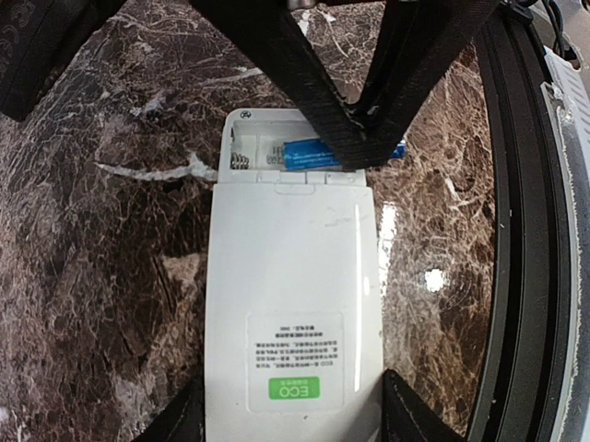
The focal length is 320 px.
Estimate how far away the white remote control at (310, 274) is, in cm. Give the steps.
Actual size ≈ 5.3 cm
Edges: (206, 274), (378, 274)
Size in the image = 378 − 206 = 172 px
Depth = focal length × actual size ÷ size in the image = 320 × 5.3 ÷ 172 = 9.9 cm
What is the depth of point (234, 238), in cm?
9.8
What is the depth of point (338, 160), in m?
0.098
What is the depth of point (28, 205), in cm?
11.1
